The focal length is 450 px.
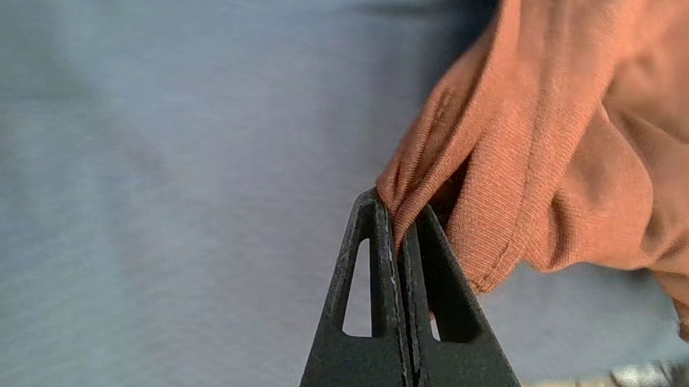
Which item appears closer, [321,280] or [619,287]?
[321,280]

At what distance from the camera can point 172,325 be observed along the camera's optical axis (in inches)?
8.20

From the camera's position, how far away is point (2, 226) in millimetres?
189

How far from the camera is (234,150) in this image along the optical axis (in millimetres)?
205

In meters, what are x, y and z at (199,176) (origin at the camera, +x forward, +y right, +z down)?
(0.202, -0.065, -0.008)

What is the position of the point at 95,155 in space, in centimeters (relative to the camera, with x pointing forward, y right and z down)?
(18.9, -10.5, -1.6)

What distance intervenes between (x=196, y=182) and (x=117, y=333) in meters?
0.079

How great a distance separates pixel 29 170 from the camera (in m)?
0.186

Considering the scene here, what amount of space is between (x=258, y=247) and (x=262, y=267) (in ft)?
0.035

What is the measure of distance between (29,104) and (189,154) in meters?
0.065

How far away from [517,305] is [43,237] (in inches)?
10.43

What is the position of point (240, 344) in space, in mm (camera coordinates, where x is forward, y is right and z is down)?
(222, -53, 77)

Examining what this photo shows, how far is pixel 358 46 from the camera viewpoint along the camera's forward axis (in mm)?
217

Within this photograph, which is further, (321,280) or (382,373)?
(321,280)

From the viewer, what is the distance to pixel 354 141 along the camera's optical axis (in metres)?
0.223

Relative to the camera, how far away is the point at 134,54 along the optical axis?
188mm

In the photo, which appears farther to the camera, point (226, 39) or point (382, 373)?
point (226, 39)

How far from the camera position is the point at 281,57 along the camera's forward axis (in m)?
0.206

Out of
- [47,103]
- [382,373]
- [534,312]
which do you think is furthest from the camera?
[534,312]

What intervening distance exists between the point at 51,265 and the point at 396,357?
17.4cm

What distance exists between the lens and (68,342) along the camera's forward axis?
0.196 meters

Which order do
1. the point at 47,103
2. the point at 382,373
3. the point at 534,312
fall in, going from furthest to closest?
the point at 534,312, the point at 47,103, the point at 382,373

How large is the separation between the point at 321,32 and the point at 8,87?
0.435ft
